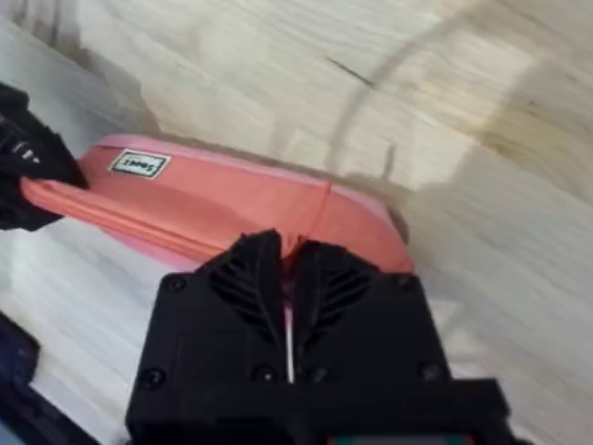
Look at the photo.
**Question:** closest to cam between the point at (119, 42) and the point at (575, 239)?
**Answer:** point at (575, 239)

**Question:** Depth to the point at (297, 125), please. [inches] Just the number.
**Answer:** 11.1

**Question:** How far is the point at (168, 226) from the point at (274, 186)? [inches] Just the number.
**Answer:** 2.3

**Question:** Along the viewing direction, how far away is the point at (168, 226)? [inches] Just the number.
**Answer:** 9.0

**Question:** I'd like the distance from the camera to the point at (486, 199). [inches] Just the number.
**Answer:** 10.1

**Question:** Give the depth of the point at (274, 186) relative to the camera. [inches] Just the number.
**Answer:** 9.6

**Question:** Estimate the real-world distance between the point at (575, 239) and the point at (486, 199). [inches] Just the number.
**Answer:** 2.0

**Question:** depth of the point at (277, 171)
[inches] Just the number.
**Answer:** 10.1

